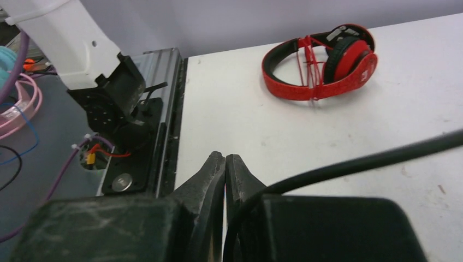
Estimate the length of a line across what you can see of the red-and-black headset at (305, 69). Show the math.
True span ≈ 18.2 cm
Opposite edges: (264, 81), (373, 50)
Span in pixels = √((373 − 264)² + (81 − 50)²) = 113 px
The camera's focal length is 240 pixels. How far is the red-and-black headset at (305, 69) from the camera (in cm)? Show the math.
Distance from the camera = focal length × true span ÷ span in pixels = 240 × 18.2 ÷ 113 = 38.7 cm
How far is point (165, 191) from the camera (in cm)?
34.9
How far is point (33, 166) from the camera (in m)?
0.410
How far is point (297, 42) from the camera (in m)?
0.482
